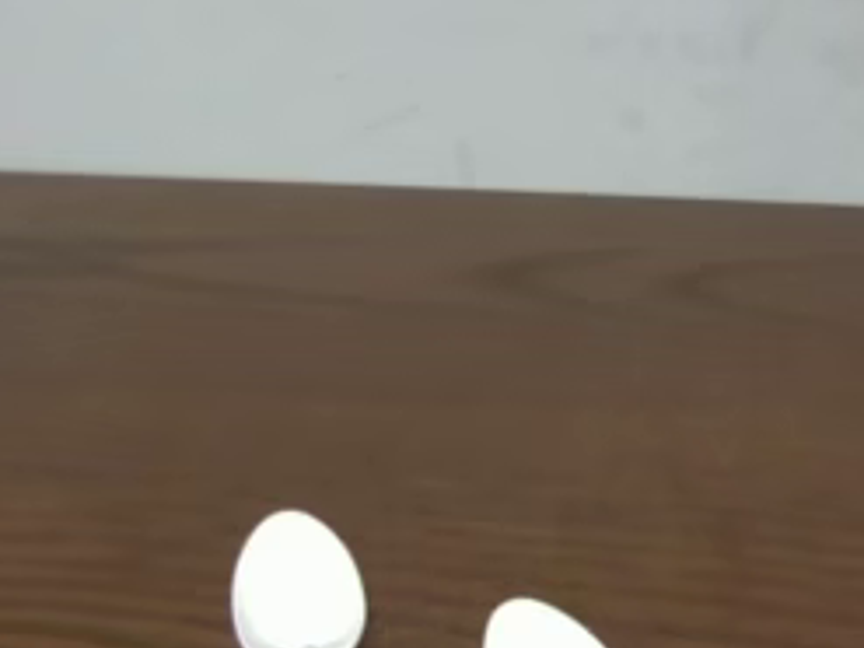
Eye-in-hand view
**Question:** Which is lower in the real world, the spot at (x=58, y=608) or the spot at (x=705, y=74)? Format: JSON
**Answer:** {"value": "spot at (x=58, y=608)"}

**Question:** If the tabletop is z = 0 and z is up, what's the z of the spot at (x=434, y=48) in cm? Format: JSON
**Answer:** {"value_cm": 7.9}

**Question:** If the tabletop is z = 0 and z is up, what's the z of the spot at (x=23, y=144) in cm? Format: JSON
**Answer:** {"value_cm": 1.7}

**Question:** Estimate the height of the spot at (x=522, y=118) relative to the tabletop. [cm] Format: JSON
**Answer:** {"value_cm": 4.4}

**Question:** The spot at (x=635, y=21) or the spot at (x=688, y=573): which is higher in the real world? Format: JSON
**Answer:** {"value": "spot at (x=635, y=21)"}

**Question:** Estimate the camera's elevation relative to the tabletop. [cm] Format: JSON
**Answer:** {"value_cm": 24.7}

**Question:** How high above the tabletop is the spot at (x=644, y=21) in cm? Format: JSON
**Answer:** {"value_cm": 9.7}

